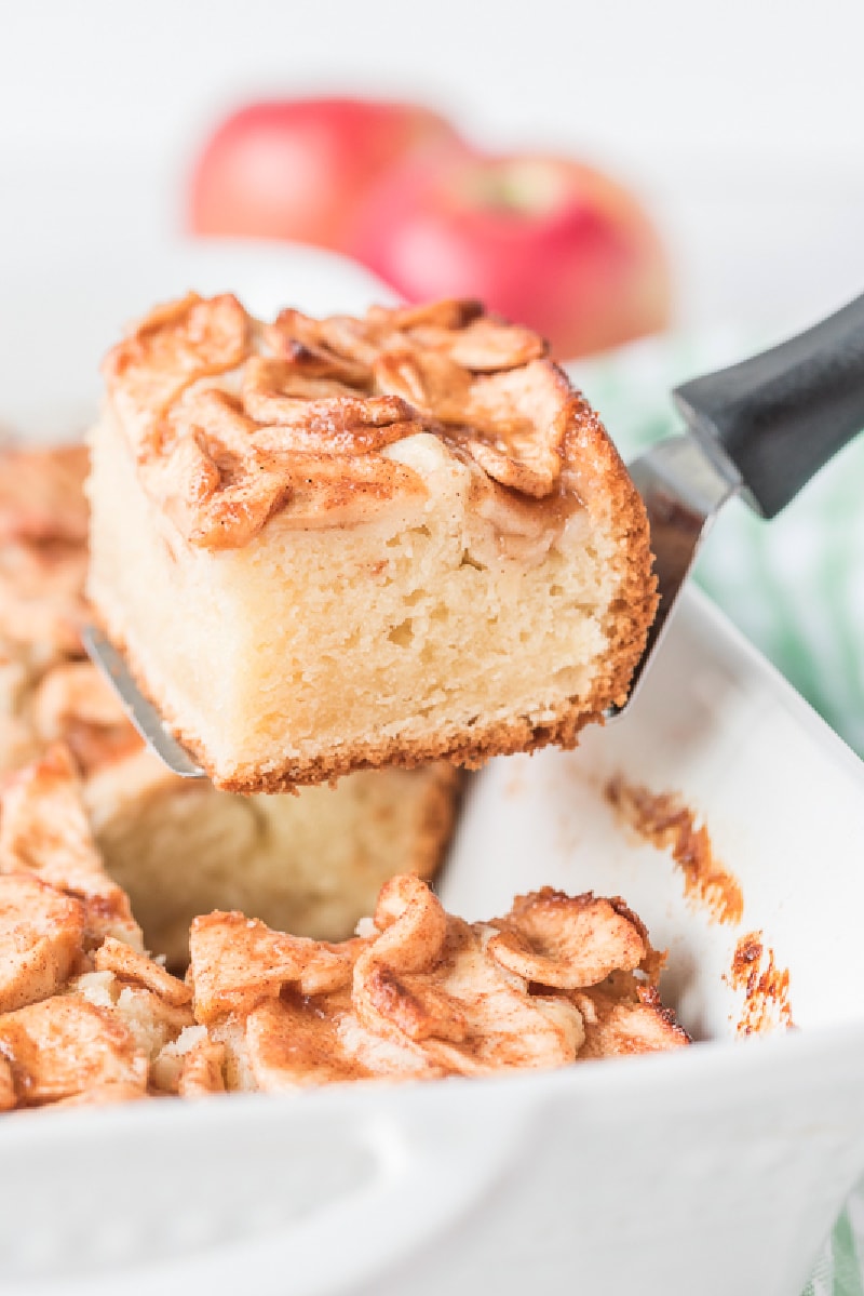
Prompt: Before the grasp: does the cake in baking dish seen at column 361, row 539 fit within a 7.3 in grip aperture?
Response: Yes.

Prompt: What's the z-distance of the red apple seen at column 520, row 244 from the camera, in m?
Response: Around 0.60 m.

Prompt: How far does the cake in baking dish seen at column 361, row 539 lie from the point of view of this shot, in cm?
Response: Around 31 cm.

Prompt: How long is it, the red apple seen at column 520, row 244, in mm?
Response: Around 77 mm.

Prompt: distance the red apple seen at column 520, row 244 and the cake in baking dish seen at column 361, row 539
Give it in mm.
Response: Around 296 mm.

